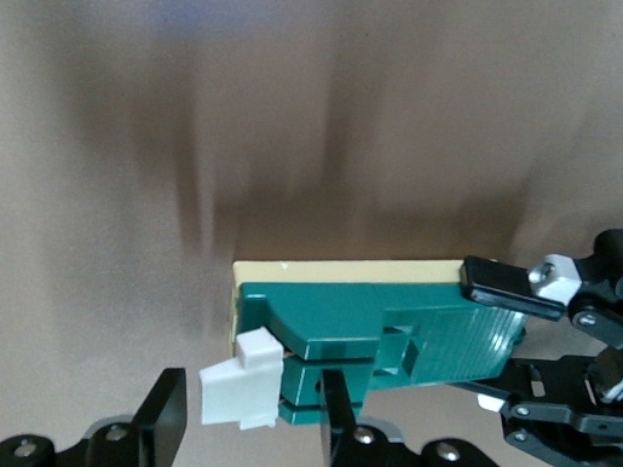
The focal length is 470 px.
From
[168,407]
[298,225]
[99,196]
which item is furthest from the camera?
[298,225]

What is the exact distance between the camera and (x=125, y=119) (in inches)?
5.93

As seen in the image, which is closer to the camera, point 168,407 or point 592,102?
point 168,407

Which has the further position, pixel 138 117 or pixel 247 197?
pixel 247 197

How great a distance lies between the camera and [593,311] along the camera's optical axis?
0.582ft

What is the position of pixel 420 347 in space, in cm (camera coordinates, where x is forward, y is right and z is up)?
(18.5, 4.2, -4.4)

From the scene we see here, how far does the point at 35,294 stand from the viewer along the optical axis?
6.75 inches

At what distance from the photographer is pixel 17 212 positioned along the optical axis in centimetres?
15.6

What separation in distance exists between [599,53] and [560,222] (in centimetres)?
7.2

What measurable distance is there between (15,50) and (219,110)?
0.063 metres

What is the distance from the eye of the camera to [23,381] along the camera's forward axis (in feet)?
0.616

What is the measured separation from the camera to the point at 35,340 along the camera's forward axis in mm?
181

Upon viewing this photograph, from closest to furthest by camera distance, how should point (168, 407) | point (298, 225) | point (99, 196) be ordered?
point (168, 407) < point (99, 196) < point (298, 225)

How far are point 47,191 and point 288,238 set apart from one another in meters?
0.089

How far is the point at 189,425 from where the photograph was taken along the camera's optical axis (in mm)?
220

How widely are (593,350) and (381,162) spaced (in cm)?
17.7

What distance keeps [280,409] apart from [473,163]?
12.1cm

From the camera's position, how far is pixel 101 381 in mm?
197

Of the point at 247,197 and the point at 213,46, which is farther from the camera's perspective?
the point at 247,197

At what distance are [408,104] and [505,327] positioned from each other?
3.92 inches

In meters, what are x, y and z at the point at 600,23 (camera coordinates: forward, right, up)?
(0.175, 0.106, 0.077)

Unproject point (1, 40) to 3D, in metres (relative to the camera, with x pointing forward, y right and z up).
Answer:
(0.132, -0.092, 0.057)

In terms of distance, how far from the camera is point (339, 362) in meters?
0.163
